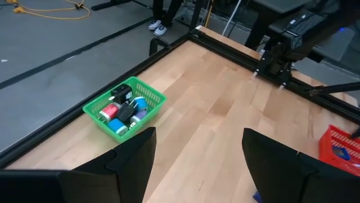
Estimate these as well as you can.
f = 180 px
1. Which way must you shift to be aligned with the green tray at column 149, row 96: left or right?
Left.
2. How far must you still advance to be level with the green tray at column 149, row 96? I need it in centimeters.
34.7 cm.
